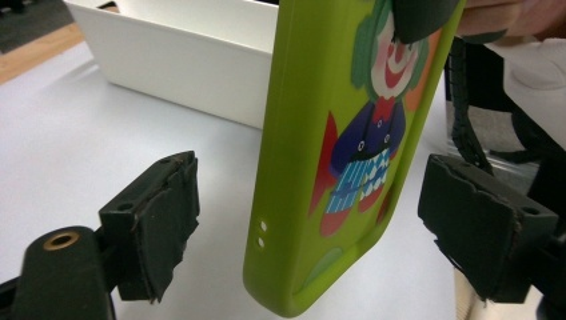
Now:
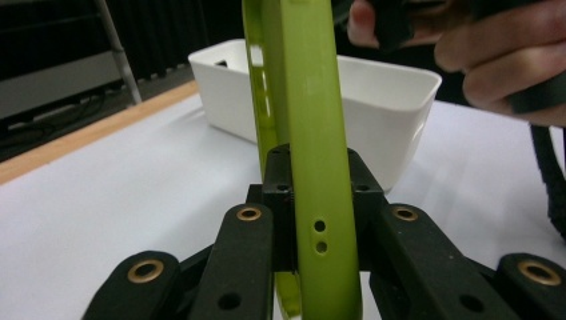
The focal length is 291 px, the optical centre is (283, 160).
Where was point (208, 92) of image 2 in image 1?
[99, 43]
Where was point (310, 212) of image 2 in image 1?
moved
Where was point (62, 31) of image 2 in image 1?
out of view
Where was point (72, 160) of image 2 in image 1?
out of view
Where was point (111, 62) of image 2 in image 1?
out of view
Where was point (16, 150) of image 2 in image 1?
out of view
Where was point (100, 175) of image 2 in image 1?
out of view
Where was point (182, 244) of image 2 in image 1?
hidden
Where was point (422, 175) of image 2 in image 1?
hidden
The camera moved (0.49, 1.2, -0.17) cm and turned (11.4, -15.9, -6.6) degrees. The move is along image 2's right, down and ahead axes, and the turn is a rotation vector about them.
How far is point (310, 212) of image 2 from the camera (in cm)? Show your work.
Match in image 1: it moved, so can't triangulate
Estimated depth ≈ 7.2 cm
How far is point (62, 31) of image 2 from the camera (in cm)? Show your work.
Match in image 1: out of view, so can't triangulate
Estimated depth ≈ 156.3 cm
